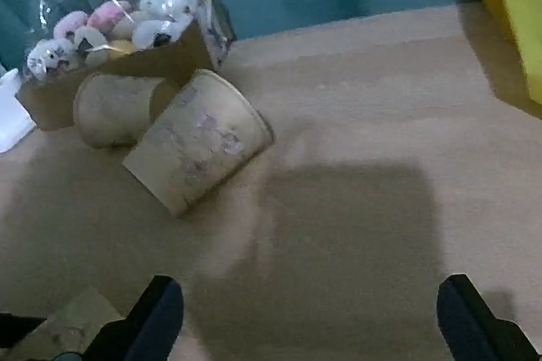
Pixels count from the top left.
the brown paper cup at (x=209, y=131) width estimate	82 millimetres
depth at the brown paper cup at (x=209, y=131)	248 millimetres
